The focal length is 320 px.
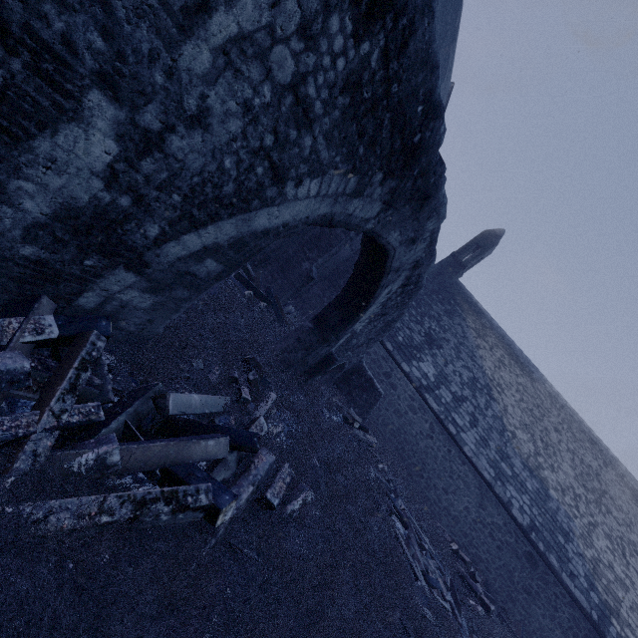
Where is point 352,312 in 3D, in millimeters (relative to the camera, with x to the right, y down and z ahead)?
(795, -154, 7598)

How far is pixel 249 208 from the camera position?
307cm

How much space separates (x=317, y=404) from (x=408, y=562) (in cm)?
386

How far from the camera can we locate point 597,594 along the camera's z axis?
1159 centimetres

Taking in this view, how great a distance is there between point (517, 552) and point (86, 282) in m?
16.0

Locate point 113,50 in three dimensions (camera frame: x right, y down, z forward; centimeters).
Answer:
(-107, -139, 165)

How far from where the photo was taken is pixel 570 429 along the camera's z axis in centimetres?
1672

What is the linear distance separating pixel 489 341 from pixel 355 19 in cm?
1858

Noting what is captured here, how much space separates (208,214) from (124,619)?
290cm

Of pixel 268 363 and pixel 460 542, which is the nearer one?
pixel 268 363

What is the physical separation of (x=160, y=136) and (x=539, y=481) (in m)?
17.4

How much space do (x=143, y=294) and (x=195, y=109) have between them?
1850 millimetres

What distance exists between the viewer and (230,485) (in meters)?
3.45

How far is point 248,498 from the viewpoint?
11.5ft

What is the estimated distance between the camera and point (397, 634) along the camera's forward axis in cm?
459

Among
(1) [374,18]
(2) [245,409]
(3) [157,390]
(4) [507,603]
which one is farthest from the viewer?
(4) [507,603]

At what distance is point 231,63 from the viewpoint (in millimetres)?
2072

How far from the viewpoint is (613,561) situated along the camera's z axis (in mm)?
12742

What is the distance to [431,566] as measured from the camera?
8336 millimetres

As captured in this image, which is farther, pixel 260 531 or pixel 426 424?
pixel 426 424

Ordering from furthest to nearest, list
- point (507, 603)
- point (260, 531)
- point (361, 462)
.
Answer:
point (507, 603), point (361, 462), point (260, 531)

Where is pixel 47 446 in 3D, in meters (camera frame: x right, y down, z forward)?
(-1.84, 0.86, 2.16)

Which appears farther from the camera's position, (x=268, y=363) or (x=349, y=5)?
(x=268, y=363)
